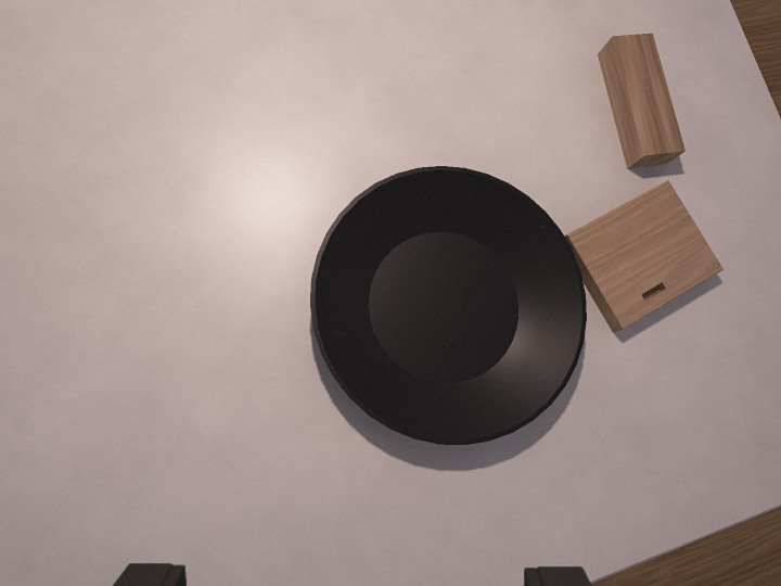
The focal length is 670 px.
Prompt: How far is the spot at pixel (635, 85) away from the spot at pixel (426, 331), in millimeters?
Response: 237

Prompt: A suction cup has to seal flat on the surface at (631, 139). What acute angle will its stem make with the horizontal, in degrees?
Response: 0

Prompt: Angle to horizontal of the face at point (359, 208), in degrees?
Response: 32

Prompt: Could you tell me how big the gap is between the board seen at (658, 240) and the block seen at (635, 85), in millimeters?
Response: 17

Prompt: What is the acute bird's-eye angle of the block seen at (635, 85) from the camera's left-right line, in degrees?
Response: 80

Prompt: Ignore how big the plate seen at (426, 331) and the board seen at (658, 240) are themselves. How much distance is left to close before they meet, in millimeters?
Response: 13

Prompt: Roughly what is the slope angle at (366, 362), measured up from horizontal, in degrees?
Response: 31

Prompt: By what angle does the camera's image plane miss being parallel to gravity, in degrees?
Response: 74

